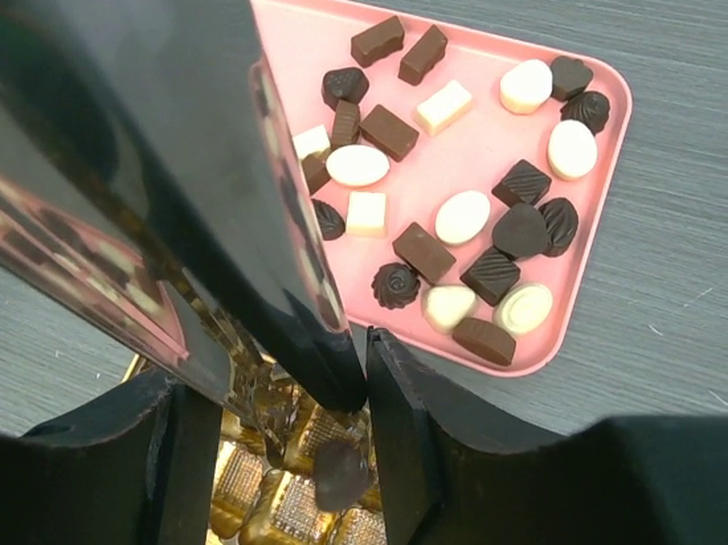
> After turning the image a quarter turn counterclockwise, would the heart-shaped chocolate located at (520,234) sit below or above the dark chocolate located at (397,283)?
above
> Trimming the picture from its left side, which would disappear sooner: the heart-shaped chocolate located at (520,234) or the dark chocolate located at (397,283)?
the dark chocolate
